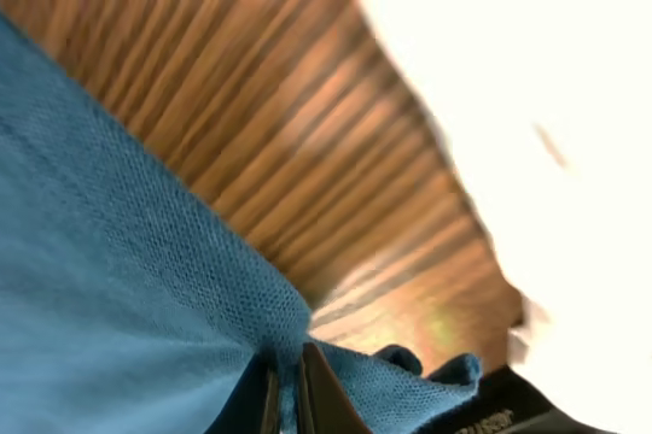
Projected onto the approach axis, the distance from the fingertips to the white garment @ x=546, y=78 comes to 1.4 in.
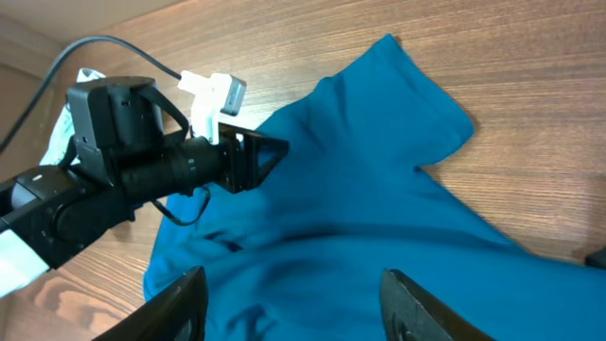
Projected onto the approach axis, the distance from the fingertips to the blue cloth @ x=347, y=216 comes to 9.8 in.
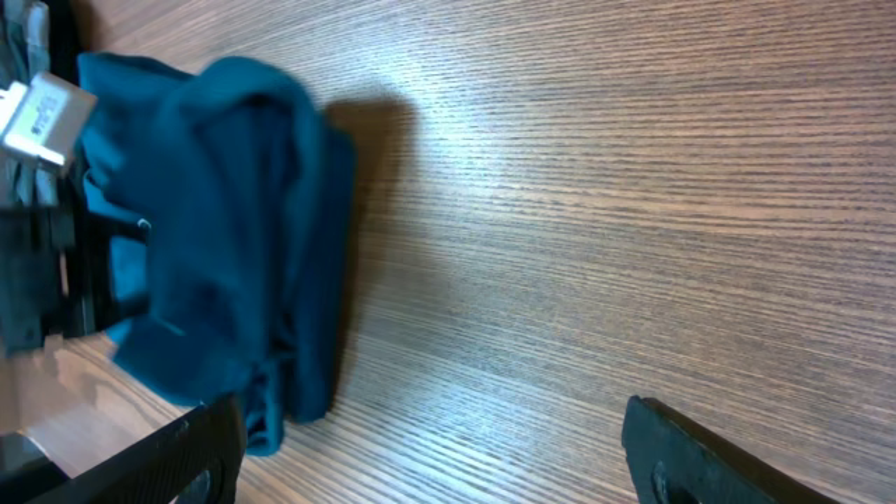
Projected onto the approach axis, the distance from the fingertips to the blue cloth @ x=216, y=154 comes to 6.1 in.
